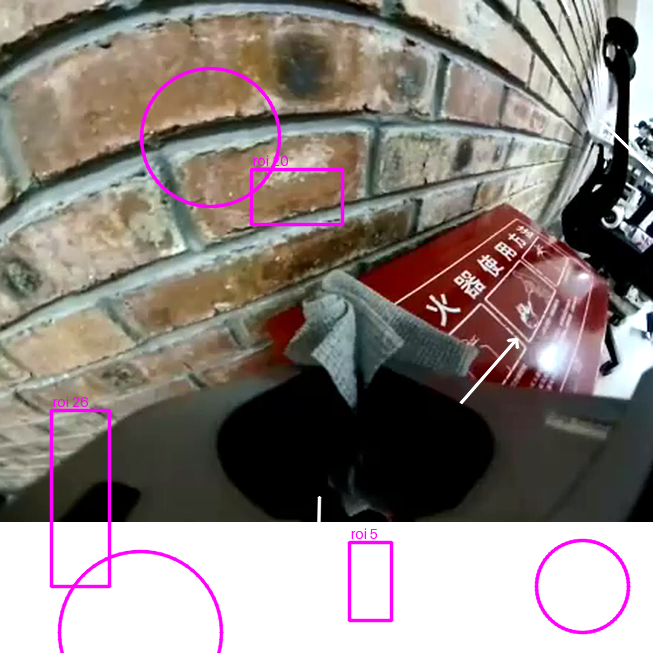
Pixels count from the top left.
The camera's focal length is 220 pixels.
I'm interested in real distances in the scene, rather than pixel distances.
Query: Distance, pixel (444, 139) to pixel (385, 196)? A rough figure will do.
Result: About 8 centimetres.
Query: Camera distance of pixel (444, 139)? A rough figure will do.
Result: About 16 centimetres.
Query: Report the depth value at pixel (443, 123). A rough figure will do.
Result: Estimated at 14 centimetres.
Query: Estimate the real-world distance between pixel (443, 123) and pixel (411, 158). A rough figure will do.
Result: Approximately 4 centimetres.
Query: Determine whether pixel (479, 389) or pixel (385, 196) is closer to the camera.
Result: The closer one is pixel (479, 389).
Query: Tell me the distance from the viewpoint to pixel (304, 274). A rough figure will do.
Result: Somewhere near 17 centimetres.
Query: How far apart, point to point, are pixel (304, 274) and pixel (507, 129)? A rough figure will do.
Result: 30 centimetres or so.
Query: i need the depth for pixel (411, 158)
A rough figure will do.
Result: Looks like 15 centimetres.
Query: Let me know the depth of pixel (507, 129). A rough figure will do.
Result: 19 centimetres from the camera.
